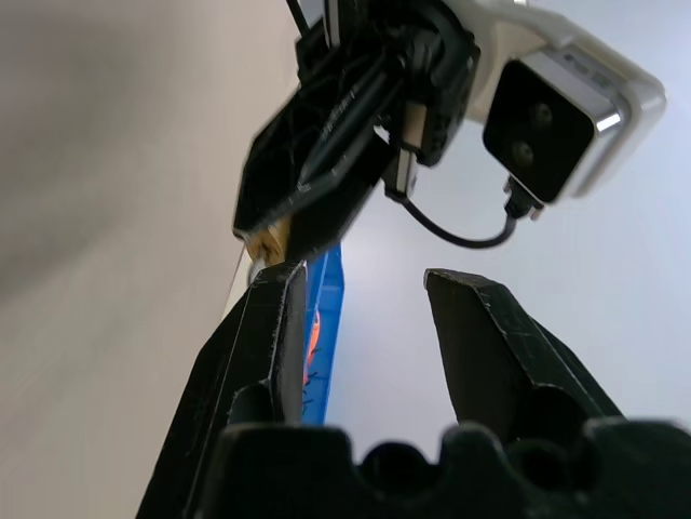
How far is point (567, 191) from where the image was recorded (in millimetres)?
127

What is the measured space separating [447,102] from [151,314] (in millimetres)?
204

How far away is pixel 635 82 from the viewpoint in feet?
0.377

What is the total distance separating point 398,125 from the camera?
133mm

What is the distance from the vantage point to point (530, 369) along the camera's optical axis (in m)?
0.063

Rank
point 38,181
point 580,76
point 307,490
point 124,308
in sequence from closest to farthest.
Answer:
point 307,490
point 580,76
point 38,181
point 124,308

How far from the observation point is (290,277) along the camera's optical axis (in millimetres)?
90

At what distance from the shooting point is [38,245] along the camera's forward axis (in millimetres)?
162

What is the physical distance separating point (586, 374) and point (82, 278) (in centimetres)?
19.5

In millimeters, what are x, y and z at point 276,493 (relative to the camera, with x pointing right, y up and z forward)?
(-7, -28, 51)

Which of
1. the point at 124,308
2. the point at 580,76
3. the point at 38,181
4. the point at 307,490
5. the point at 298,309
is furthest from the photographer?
the point at 124,308

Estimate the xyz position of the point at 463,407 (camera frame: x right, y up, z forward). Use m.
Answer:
(0.023, -0.028, 0.079)

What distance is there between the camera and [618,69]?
0.383 ft

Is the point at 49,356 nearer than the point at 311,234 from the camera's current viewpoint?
No

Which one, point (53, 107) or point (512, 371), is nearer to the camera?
point (512, 371)

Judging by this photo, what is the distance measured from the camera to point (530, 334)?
0.226 feet

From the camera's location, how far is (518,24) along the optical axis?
0.125 m

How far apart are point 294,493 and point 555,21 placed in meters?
0.138

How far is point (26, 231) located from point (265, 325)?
0.136m

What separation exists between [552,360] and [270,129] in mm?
78

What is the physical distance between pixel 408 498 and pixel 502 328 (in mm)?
31

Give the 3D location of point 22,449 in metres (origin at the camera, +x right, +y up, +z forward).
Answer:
(-0.127, -0.076, 0.169)

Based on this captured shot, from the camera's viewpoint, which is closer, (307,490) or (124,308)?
(307,490)
